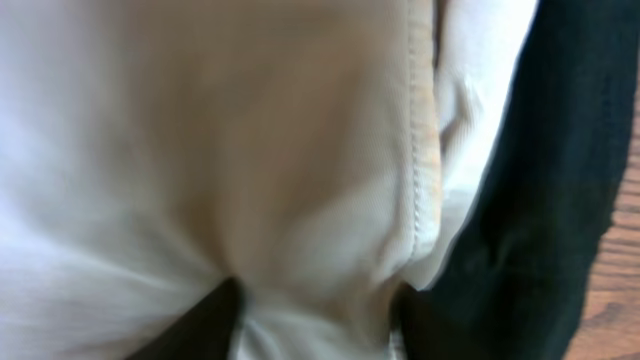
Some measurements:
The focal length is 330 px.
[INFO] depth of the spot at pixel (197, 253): 10.1 centimeters
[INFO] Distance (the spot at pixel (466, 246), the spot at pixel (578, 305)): 4.3 centimeters
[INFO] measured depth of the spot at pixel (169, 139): 9.7 centimeters
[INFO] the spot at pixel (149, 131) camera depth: 9.6 centimeters
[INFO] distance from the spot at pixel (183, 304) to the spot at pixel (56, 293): 4.0 centimeters
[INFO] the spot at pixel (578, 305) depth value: 10.6 centimeters
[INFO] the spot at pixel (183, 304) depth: 10.4 centimeters
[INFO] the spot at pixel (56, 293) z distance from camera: 10.3 centimeters
